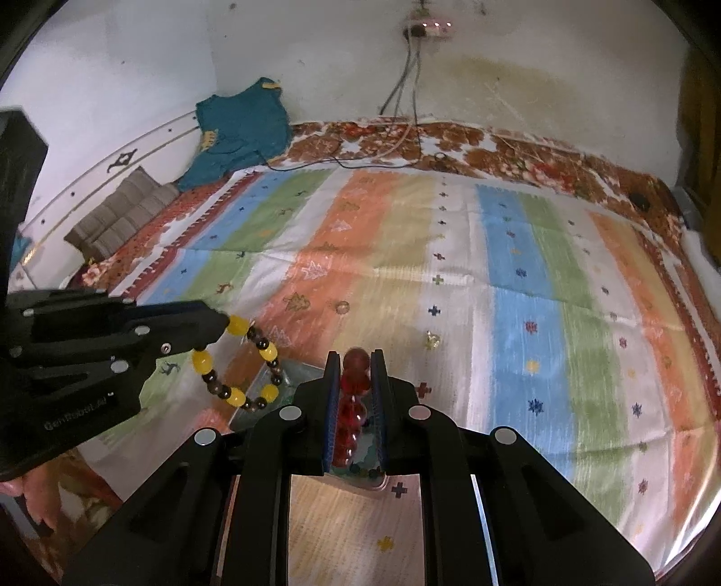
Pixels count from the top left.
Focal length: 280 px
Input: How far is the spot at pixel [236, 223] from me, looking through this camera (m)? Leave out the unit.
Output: 0.567
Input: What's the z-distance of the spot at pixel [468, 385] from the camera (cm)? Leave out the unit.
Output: 28.4
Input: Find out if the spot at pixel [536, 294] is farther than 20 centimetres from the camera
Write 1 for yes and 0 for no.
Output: 1
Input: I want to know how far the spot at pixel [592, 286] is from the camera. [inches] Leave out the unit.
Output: 14.5
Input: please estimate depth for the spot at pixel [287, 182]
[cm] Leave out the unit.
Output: 68.7
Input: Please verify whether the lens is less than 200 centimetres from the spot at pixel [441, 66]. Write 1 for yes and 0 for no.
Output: 1
